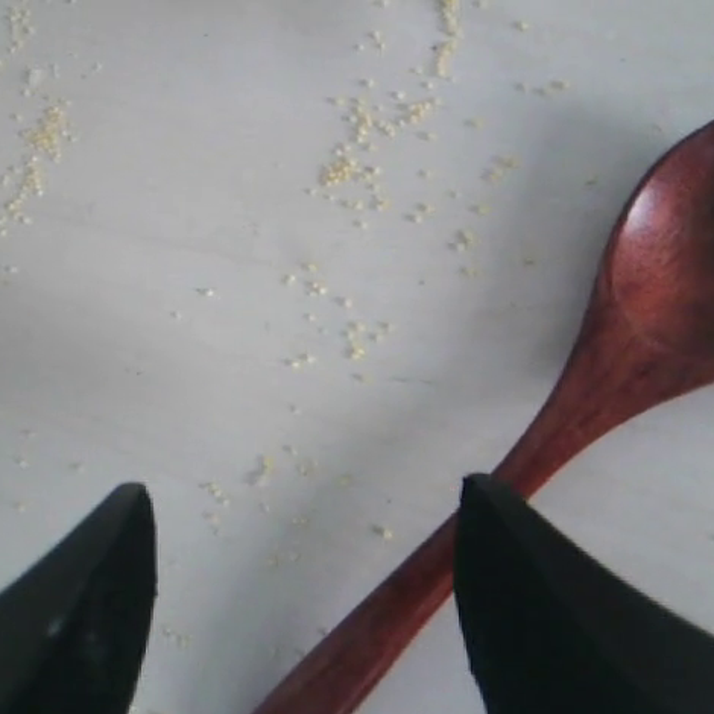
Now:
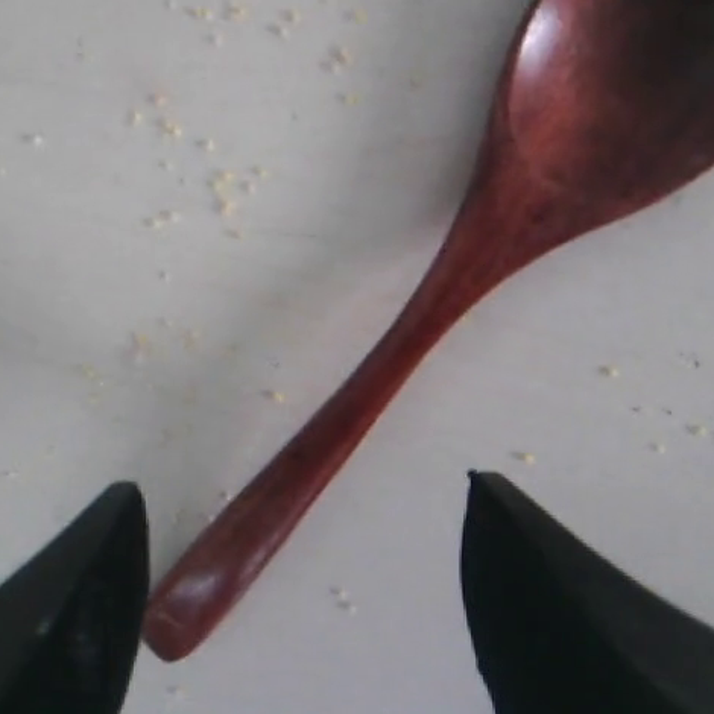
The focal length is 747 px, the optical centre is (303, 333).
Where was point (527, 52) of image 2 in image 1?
[628, 237]
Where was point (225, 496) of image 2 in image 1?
[324, 630]
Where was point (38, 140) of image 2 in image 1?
[210, 293]
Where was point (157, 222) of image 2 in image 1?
[295, 363]
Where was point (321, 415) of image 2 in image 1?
[426, 551]
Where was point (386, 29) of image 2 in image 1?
[504, 218]
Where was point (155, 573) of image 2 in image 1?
[245, 711]
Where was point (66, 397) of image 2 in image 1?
[192, 514]
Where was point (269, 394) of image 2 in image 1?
[379, 530]
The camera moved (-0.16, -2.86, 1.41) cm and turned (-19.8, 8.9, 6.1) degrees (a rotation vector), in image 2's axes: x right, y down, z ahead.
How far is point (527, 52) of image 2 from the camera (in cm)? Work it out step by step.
Match in image 1: (628, 237)
Lens distortion: small
With the camera's turn undone = (628, 237) rotated by (19.8, -8.9, -6.1) degrees = (500, -67)
Disparity in y = -67 − 52 = -119 px
Pixels from centre = -67 − 333 = -400 px
Depth = (focal length × move down − pixels from centre × move ahead) / disparity = (747 × (-2.86) − (-400) × 1.41) / (-119) = (-2136.42 − (-564)) / (-119) = -1572.42 / (-119) = 13.2 cm
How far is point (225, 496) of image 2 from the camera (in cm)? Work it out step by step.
Match in image 1: (324, 630)
Lens distortion: small
With the camera's turn undone = (324, 630) rotated by (19.8, -8.9, -6.1) degrees = (225, 361)
Disparity in y = 361 − 496 = -135 px
Pixels from centre = 361 − 333 = 28 px
Depth = (focal length × move down − pixels from centre × move ahead) / disparity = (747 × (-2.86) − 28 × 1.41) / (-135) = (-2136.42 − 39.48) / (-135) = -2175.9 / (-135) = 16.1 cm
